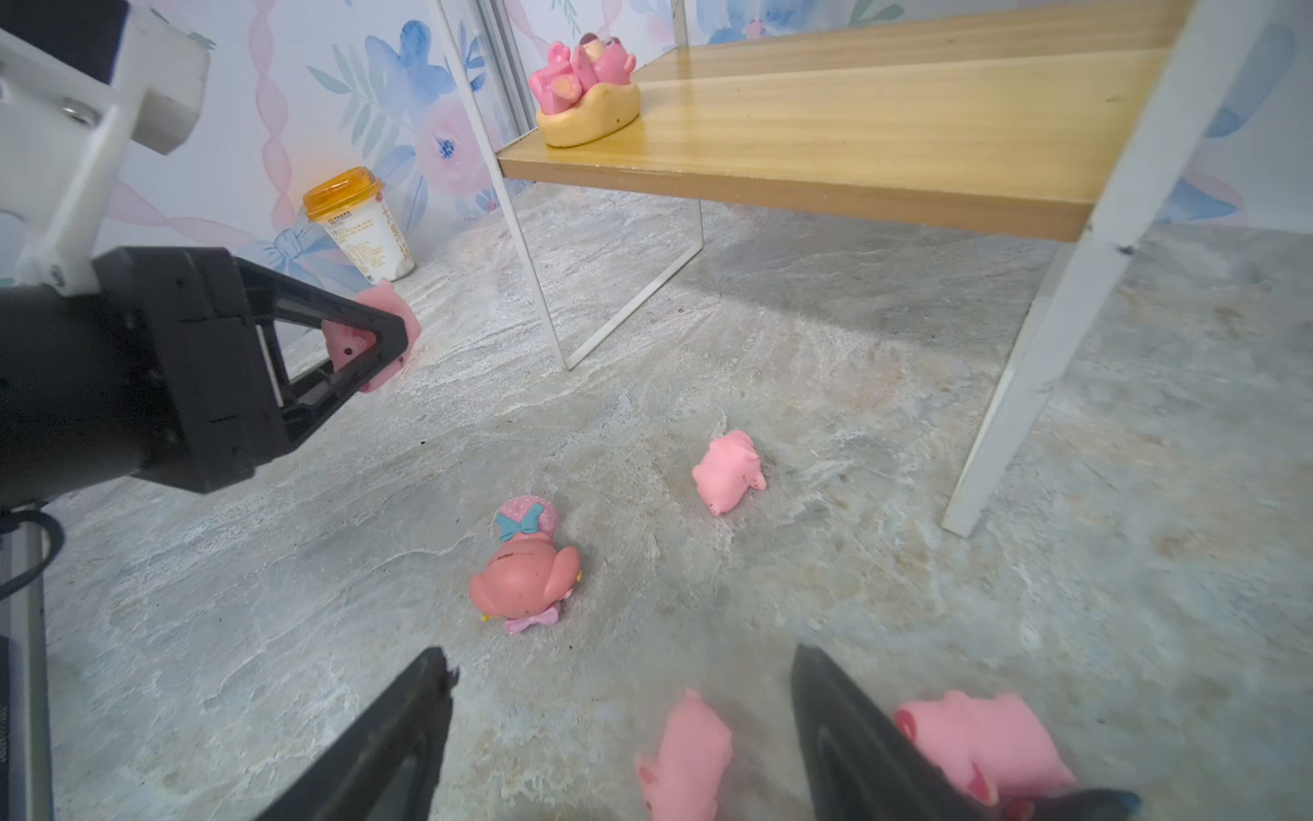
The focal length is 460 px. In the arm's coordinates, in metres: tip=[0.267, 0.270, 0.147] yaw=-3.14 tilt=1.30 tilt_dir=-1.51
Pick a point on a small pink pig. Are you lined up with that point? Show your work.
Small pink pig: at (727, 471)
Where the gripper would land if lowered vertically: (692, 793)
Offset right in the image ≈ 0.032 m
Offset up in the image ≈ 0.133 m
Image right, in the arm's axes = (cos(yaw), sin(yaw)) = (cos(-3.14), sin(-3.14)) = (-1.000, -0.002)
Image up, in the arm's axes = (-sin(yaw), cos(yaw)) = (0.002, -1.000)
Move = offset right × image right + offset up × image up = 0.032 × (-1.000, -0.002) + 0.133 × (0.002, -1.000) = (-0.032, -0.133) m
New position = tip + move = (0.267, 0.270) + (-0.032, -0.133) = (0.235, 0.137) m
Distance to move = √((-0.032)² + (-0.133)²) = 0.137 m
Lined up (within 0.02 m)? 0.137 ≥ 0.02, so no
